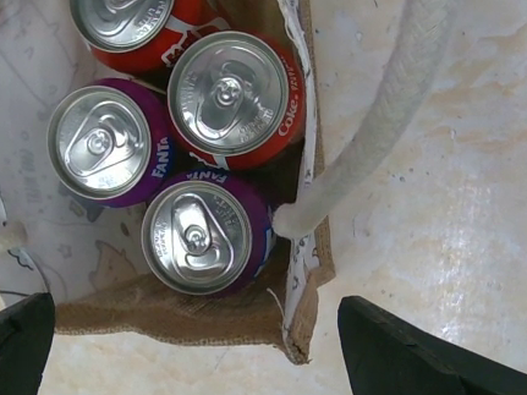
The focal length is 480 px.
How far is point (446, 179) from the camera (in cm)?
29.8
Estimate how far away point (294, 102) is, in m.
0.21
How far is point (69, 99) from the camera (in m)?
0.23
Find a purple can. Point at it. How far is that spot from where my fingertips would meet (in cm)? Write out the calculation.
Where the fingertips would meet: at (197, 304), depth ≈ 14.9 cm
Purple can: at (113, 154), depth ≈ 23.0 cm
Ahead = object depth − fingertip depth = 23.0 − 14.9 = 8.1 cm
Right of the fingertips ≈ -4.2 cm
Down from the fingertips ≈ -6.1 cm
Total distance = √(ahead² + right² + down²) = √(8.1² + (-4.2)² + (-6.1)²) = 11.0 cm
